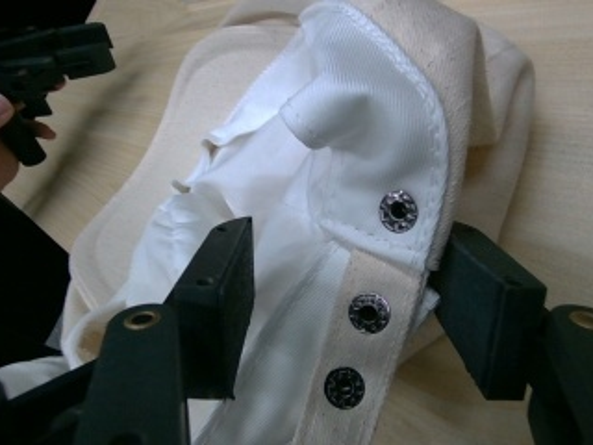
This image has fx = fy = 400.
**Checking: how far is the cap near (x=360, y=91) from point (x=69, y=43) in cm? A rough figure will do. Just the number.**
38

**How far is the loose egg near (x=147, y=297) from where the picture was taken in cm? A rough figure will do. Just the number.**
no loose egg visible

